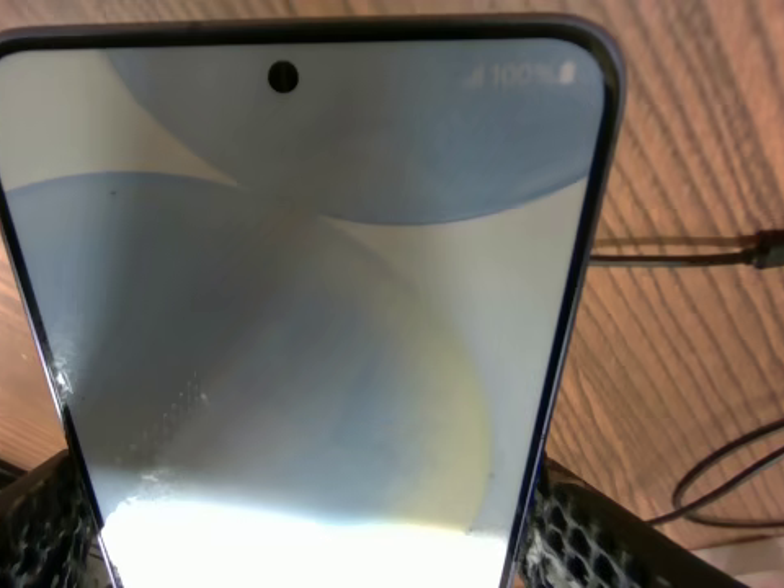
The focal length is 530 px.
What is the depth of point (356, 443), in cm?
8.3
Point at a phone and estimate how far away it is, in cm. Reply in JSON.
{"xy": [294, 193], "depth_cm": 6.5}
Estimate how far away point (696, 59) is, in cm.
16.3
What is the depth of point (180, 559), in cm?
9.6
